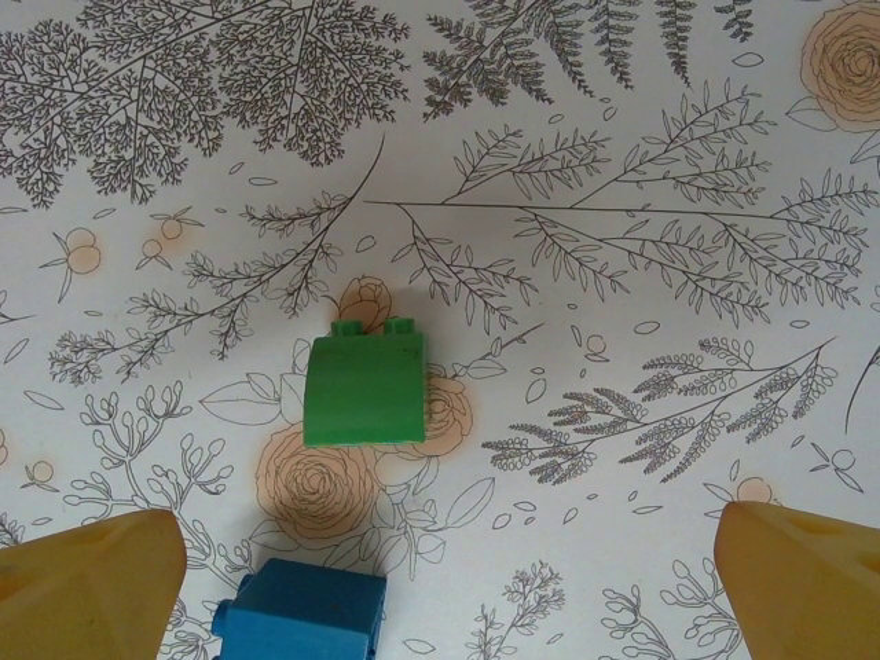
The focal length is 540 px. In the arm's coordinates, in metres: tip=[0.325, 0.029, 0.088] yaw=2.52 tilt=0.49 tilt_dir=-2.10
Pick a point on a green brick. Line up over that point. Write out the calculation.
Green brick: pixel (366, 392)
Going straight down, the gripper lands at: (460, 455)
Error right in the picture ≈ -0.024 m
Error up in the picture ≈ 0.021 m
Picture right, in the arm's axes = (cos(yaw), sin(yaw)) = (cos(2.52), sin(2.52)) = (-0.813, 0.582)
Picture up, in the arm's axes = (-sin(yaw), cos(yaw)) = (-0.582, -0.813)
Move = error right · picture right + error up · picture up = -0.024 · (-0.813, 0.582) + 0.021 · (-0.582, -0.813) = (0.007, -0.031) m
New position = tip + move = (0.325, 0.029) + (0.007, -0.031) = (0.332, -0.002) m
Length of the move = √(0.007² + (-0.031)²) = 0.032 m
Lined up already (within 0.02 m)? 0.032 ≥ 0.02, so no
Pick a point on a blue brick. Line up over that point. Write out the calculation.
Blue brick: pixel (303, 619)
Going straight down, the gripper lands at: (460, 455)
Error right in the picture ≈ -0.041 m
Error up in the picture ≈ -0.037 m
Picture right, in the arm's axes = (cos(yaw), sin(yaw)) = (cos(2.52), sin(2.52)) = (-0.813, 0.582)
Picture up, in the arm's axes = (-sin(yaw), cos(yaw)) = (-0.582, -0.813)
Move = error right · picture right + error up · picture up = -0.041 · (-0.813, 0.582) + (-0.037) · (-0.582, -0.813) = (0.055, 0.006) m
New position = tip + move = (0.325, 0.029) + (0.055, 0.006) = (0.380, 0.035) m
Length of the move = √(0.055² + 0.006²) = 0.055 m
Lined up already (within 0.02 m)? 0.055 ≥ 0.02, so no
